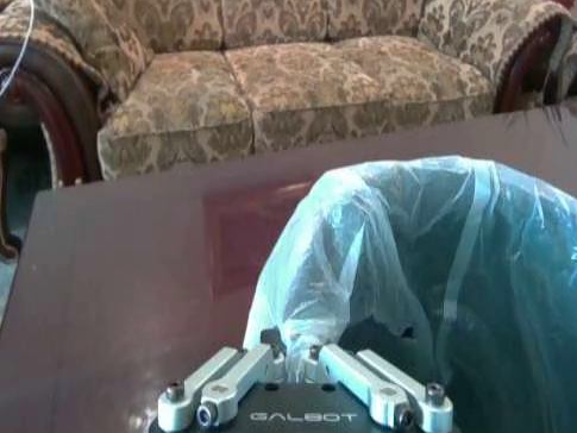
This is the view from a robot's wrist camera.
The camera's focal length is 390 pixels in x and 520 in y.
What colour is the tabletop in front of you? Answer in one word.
Brown
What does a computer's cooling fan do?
It moves air across hot parts to keep them from overheating.
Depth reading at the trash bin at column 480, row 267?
11.6 in
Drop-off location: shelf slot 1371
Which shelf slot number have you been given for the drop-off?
Slot 1371
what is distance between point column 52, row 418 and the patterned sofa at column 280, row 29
63.6 in
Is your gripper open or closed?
Your gripper looks closed, with its fingertips close together.
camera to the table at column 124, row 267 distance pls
28.3 in
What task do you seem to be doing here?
Handling a bin liner
